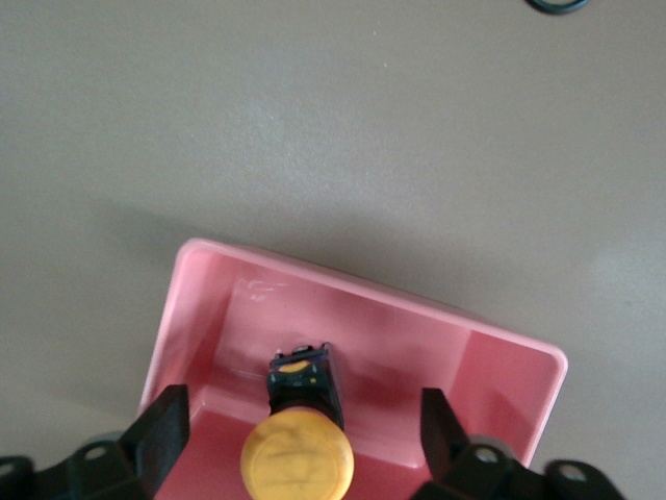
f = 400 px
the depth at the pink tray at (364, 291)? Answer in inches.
The pink tray at (364, 291) has a depth from the camera of 5.8 in.
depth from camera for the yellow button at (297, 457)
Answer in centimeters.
The distance between the lens and the yellow button at (297, 457) is 13.5 cm.
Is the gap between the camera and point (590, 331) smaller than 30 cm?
yep
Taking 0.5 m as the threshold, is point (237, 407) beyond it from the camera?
nope
